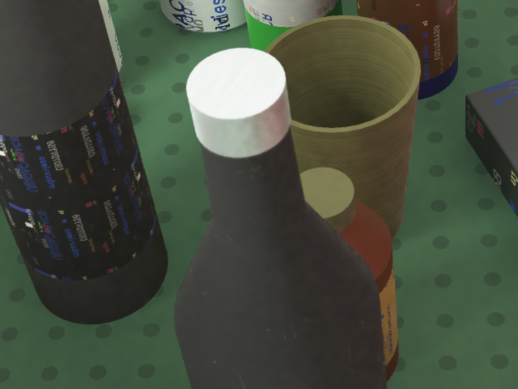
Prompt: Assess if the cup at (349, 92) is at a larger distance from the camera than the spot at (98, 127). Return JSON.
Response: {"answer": true}

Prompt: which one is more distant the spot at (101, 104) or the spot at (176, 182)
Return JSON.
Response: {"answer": "spot at (176, 182)"}

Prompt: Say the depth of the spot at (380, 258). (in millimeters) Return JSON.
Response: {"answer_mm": 615}

